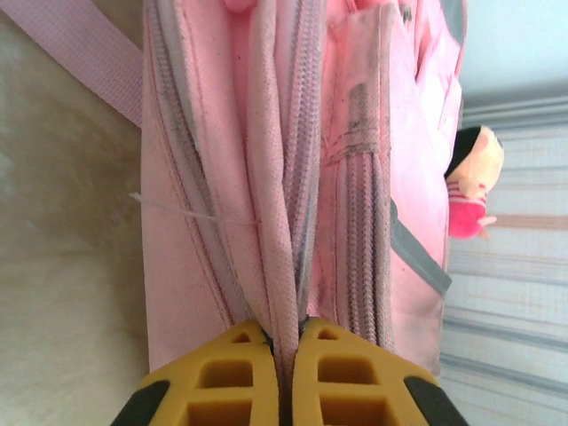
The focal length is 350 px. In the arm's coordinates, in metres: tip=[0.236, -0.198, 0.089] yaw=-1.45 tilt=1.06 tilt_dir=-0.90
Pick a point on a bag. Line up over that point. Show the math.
Bag: pixel (222, 177)
Spot straight below the gripper: (201, 317)
Error right in the image ≈ -0.019 m, after correcting for the viewing angle (in raw pixels, the point is right of the landing spot)
Error up in the image ≈ 0.042 m
Image right, in the arm's axes = (cos(yaw), sin(yaw)) = (cos(-1.45), sin(-1.45)) = (0.121, -0.993)
Image up, in the arm's axes = (-sin(yaw), cos(yaw)) = (0.993, 0.121)
Move = error right × image right + error up × image up = -0.019 × (0.121, -0.993) + 0.042 × (0.993, 0.121) = (0.039, 0.024) m
Goal = tip + move = (0.236, -0.198) + (0.039, 0.024) = (0.275, -0.174) m
Distance to move = √(0.039² + 0.024²) = 0.046 m
Lined up before moving (within 0.02 m)? 0.046 ≥ 0.02, so no
